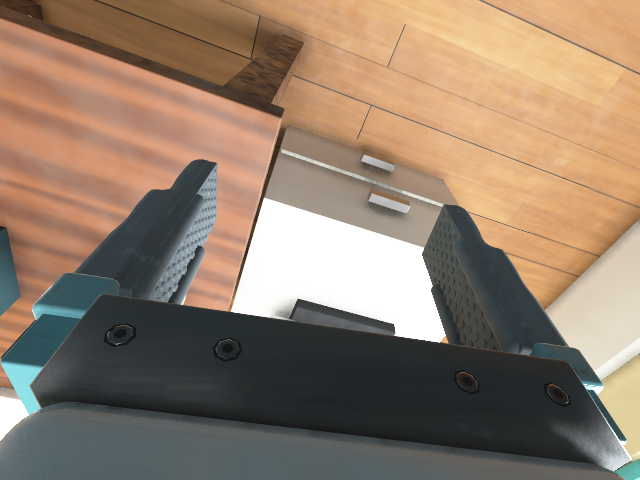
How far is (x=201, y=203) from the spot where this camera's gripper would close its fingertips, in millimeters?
56

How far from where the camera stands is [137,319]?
0.062 m

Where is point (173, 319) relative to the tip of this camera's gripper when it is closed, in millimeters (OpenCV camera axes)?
(-30, 27, -90)

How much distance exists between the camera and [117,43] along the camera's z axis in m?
0.974

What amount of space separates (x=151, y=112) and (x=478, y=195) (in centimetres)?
113.4

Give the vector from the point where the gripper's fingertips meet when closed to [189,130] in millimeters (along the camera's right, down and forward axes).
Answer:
(-130, -94, 188)

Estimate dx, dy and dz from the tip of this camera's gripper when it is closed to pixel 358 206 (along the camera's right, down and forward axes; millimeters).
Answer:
(86, -65, 656)

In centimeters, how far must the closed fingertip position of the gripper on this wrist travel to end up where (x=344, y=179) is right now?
76.7

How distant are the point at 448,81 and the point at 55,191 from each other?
0.994m

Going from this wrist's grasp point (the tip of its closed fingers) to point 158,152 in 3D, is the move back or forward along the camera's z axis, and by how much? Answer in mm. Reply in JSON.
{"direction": "forward", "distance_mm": 201}

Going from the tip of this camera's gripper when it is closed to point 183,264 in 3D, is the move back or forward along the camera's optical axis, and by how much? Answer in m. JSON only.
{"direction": "back", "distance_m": 0.038}

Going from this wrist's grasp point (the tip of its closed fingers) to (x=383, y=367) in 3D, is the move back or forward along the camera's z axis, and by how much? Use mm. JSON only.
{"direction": "back", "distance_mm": 90}

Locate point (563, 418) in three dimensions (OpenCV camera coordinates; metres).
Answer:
(0.043, 0.031, 0.061)

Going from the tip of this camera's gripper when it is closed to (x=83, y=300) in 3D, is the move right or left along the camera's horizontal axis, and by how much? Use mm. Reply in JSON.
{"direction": "left", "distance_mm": 52}

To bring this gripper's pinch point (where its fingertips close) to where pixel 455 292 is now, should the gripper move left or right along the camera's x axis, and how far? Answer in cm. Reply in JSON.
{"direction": "right", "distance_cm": 4.5}

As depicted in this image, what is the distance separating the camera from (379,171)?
40.84 inches

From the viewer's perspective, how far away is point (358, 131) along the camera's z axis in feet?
3.603

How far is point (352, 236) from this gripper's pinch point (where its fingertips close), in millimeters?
597

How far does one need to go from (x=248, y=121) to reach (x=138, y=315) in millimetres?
302

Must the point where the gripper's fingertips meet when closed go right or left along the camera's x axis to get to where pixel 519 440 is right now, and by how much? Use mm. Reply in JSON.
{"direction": "right", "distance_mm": 29}
